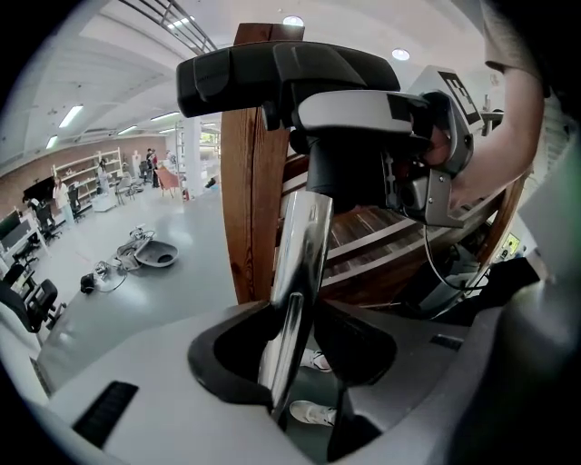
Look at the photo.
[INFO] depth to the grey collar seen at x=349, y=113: 0.2 ft
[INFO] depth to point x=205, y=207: 8.2 ft
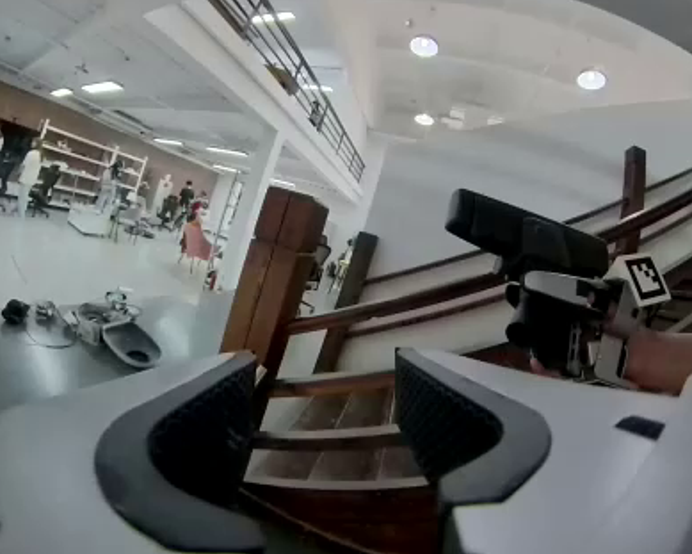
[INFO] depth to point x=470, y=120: 19.5 ft
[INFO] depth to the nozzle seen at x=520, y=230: 1.0 ft
